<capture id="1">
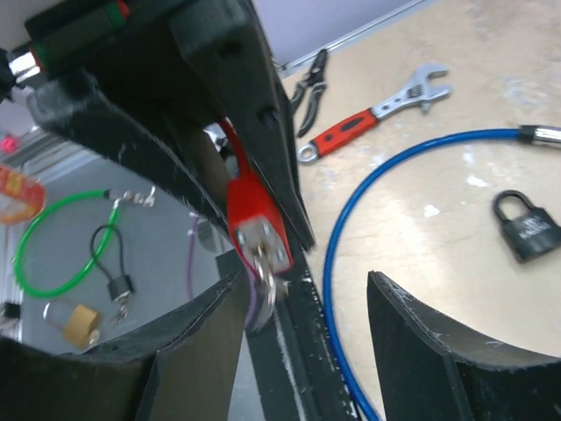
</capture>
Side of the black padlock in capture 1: right.
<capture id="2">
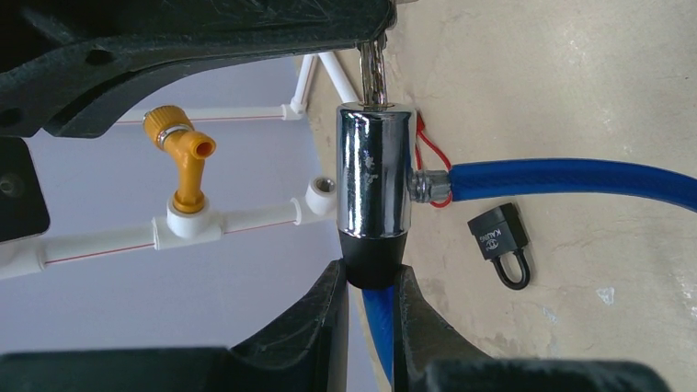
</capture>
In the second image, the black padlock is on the right.
